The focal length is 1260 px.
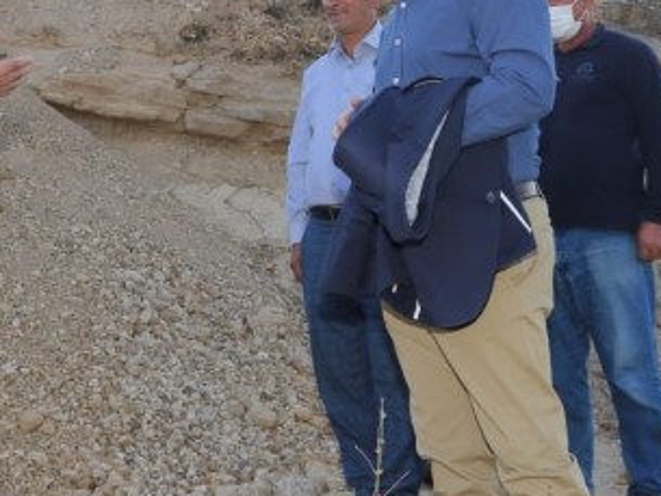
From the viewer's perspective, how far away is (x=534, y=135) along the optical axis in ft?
11.0

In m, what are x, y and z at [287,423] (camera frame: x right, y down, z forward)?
(-0.22, 0.87, 6.38)

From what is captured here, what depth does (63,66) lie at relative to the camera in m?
9.41

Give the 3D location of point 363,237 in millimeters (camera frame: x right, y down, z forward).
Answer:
(80, -29, 3261)

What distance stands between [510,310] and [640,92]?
1.93 metres

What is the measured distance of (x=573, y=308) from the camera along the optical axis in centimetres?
491

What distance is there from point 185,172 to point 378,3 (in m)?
4.69

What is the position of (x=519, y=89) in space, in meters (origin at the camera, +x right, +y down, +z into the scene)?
(0.45, -0.38, 3.07)

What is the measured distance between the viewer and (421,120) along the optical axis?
121 inches

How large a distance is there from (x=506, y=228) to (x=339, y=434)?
2.03 metres

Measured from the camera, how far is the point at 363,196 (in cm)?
320

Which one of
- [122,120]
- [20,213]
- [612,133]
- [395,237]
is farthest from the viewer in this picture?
[122,120]

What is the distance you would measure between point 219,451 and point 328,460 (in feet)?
1.84

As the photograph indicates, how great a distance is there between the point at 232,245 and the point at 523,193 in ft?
17.3

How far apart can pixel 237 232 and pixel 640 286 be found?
4375 mm

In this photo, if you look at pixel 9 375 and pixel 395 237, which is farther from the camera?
pixel 9 375

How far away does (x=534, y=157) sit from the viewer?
3326mm

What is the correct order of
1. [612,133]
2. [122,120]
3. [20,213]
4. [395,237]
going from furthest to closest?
1. [122,120]
2. [20,213]
3. [612,133]
4. [395,237]

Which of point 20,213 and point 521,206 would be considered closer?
point 521,206

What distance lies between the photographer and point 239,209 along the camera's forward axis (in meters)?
9.02

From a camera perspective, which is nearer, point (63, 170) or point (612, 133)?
point (612, 133)

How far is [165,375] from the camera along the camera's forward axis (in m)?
6.30

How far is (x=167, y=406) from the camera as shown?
607cm
